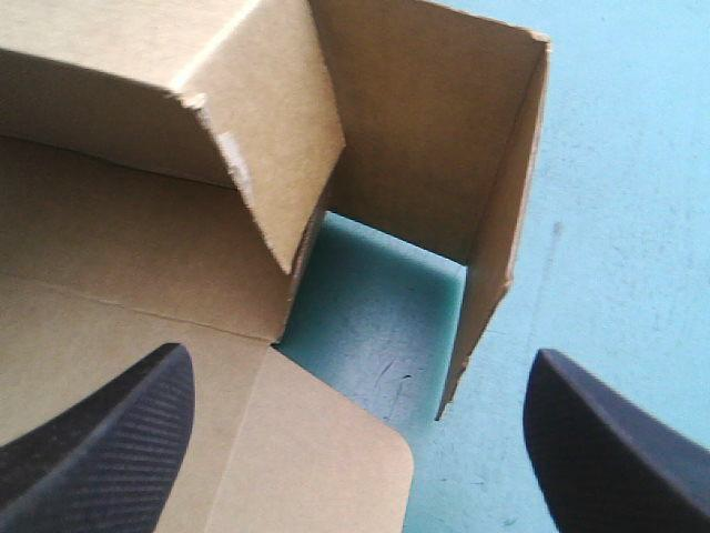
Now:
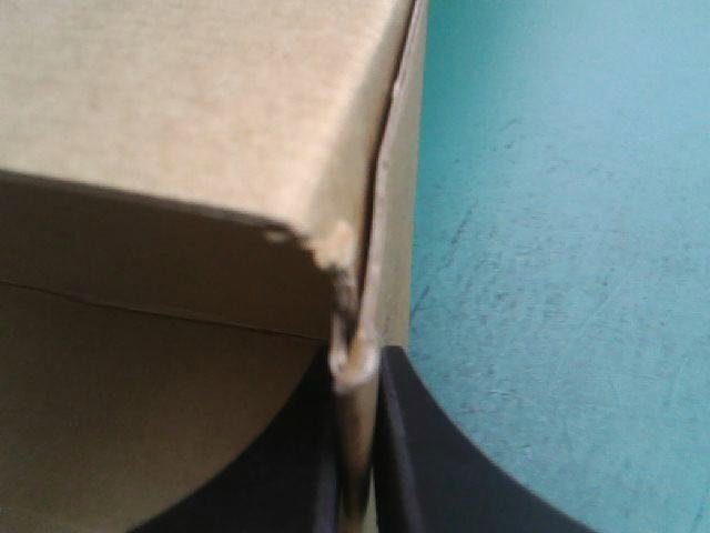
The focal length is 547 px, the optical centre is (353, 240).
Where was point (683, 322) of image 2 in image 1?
hidden
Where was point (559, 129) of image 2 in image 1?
hidden
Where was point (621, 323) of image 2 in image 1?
hidden
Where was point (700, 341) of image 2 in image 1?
hidden
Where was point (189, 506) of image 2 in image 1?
on the gripper
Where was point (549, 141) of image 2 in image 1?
hidden
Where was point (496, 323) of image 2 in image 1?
hidden
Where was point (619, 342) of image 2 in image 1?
hidden
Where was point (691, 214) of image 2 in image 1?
hidden
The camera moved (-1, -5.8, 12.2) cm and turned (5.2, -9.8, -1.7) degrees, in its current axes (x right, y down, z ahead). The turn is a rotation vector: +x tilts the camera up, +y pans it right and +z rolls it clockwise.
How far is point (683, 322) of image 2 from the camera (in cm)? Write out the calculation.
Match in image 1: hidden, so can't triangulate
Depth: about 26.3 cm
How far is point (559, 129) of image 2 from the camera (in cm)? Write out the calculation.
Match in image 1: hidden, so can't triangulate
Depth: about 34.2 cm
